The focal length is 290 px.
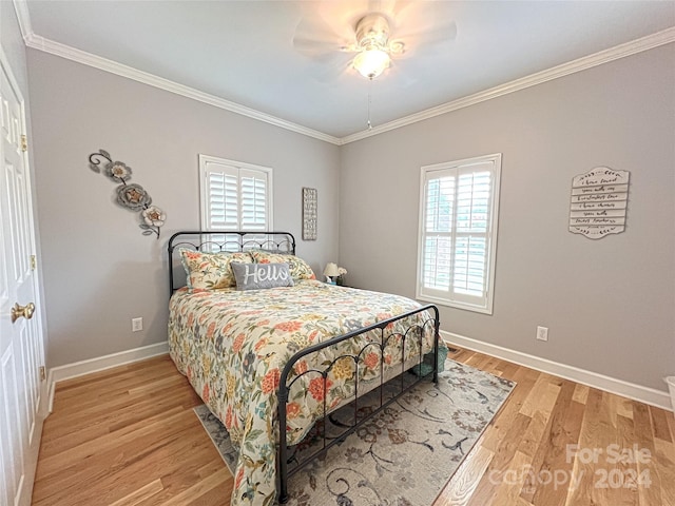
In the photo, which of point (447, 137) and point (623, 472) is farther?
point (447, 137)

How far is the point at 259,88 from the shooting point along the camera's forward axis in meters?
2.82

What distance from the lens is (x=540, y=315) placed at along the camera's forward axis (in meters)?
2.66

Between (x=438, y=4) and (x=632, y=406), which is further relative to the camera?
(x=632, y=406)

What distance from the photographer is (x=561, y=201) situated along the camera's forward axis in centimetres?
250

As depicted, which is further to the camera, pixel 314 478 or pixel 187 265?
pixel 187 265

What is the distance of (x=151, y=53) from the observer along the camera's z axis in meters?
2.30

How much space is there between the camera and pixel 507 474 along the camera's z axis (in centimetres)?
151

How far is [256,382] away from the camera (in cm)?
136

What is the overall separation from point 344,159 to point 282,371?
363cm

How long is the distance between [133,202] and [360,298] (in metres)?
2.24

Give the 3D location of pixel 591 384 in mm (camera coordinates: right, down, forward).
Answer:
(2128, 1102, 2400)

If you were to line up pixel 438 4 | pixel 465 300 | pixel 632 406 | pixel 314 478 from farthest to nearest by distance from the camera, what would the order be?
pixel 465 300 → pixel 632 406 → pixel 438 4 → pixel 314 478

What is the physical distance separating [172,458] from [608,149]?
3.70 meters

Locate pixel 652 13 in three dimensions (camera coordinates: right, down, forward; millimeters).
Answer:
(2006, -1529, 1823)

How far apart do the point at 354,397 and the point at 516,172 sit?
2505 mm

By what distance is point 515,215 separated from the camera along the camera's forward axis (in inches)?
109

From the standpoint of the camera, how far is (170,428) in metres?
1.83

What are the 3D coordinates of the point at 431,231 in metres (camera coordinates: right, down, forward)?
(1.11, -0.25, 3.37)

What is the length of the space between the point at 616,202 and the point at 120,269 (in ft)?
13.8

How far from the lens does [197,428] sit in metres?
1.84

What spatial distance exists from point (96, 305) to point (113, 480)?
5.27 ft

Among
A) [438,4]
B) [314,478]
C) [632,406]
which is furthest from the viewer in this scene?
[632,406]
